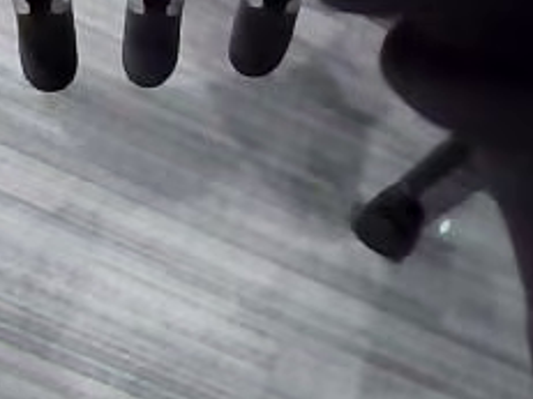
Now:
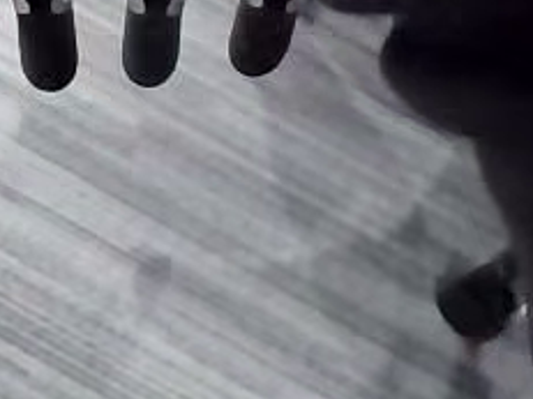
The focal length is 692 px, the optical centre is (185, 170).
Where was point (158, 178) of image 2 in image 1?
[79, 138]
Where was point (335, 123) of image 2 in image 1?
hidden
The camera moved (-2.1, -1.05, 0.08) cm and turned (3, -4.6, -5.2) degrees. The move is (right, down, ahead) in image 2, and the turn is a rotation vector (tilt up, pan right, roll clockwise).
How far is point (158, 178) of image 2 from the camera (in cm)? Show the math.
Same point in image 1: (79, 138)
Lens distortion: small
Corrected for the turn = (79, 138) rotated by (-3, 4.6, 5.2) degrees = (137, 167)
Disparity in x = 137 - 158 = -21 px
Pixels from centre = 137 - 185 = -48 px
Depth = (focal length * move right - pixels from centre * move ahead) / disparity = (692 * (-2.1) - (-48) * 0.08) / (-21) = (-1453.2 - (-3.84)) / (-21) = -1449.36 / (-21) = 69.0 cm
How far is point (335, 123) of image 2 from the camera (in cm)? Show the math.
Same point in image 1: hidden, so can't triangulate
Depth by eye ≈ 77.6 cm
